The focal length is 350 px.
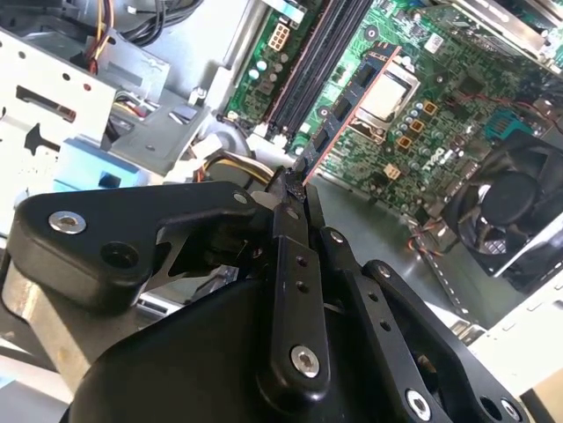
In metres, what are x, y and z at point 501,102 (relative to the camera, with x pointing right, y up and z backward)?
(0.206, 0.101, -0.321)

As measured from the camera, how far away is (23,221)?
0.065m

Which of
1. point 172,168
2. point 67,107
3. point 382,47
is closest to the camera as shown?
point 382,47

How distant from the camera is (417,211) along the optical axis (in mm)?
374

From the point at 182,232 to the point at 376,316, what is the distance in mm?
52

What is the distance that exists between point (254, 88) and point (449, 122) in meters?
0.187

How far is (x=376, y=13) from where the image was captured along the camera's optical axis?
0.284 metres

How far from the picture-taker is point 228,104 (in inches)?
12.65

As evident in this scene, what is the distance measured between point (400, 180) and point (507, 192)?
10.8 cm

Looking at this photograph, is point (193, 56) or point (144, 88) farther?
point (193, 56)

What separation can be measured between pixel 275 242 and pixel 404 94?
0.871 ft

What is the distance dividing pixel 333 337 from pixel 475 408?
0.033 meters

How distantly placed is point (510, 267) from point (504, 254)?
13 millimetres

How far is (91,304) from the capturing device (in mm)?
66

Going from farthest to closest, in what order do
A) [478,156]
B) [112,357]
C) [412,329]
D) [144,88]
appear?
[478,156], [144,88], [412,329], [112,357]

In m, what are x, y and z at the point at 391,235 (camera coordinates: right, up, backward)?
(0.106, -0.024, -0.329)

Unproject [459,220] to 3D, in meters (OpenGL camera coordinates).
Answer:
(0.153, -0.008, -0.296)

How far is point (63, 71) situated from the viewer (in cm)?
16.8

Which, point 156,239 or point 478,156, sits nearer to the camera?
point 156,239

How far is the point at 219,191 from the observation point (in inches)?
4.27

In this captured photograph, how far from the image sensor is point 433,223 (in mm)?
345

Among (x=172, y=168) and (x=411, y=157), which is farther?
(x=411, y=157)

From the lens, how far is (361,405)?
6.8 cm
